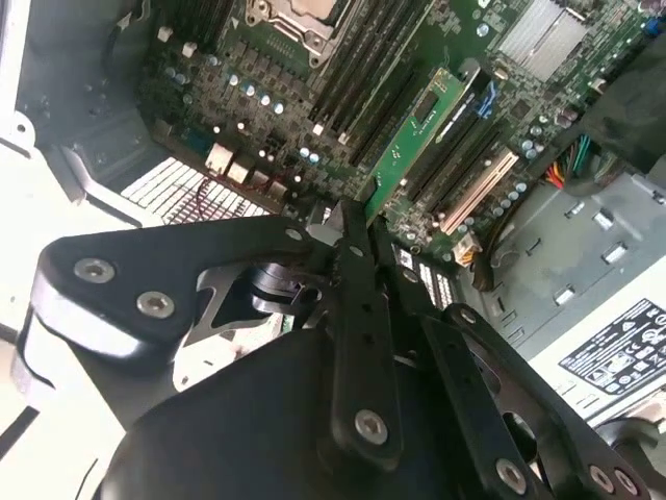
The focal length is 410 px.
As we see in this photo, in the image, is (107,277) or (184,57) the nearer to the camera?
(107,277)

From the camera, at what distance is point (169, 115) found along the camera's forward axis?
34.5 centimetres

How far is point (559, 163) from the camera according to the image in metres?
0.313

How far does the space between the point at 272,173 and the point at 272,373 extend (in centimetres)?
30.0

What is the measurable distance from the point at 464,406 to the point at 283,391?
0.114ft

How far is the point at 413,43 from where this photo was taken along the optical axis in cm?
30.4

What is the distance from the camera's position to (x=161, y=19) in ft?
1.031

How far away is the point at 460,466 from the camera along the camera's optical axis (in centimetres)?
7.0

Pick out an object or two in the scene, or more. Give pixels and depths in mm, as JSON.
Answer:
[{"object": "motherboard", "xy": [261, 95], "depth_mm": 334}]

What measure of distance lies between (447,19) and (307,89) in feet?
0.377

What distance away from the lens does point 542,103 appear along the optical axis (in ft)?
1.032

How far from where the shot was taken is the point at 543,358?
0.837ft

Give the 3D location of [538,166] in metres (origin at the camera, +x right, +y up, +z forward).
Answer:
(0.164, 0.064, 0.324)

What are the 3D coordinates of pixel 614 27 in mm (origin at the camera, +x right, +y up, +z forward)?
(197, 153, 284)

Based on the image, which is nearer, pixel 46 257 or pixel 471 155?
pixel 46 257

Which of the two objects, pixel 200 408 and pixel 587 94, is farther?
pixel 587 94

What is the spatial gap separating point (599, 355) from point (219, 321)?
244mm

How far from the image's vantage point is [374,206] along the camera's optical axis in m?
0.156
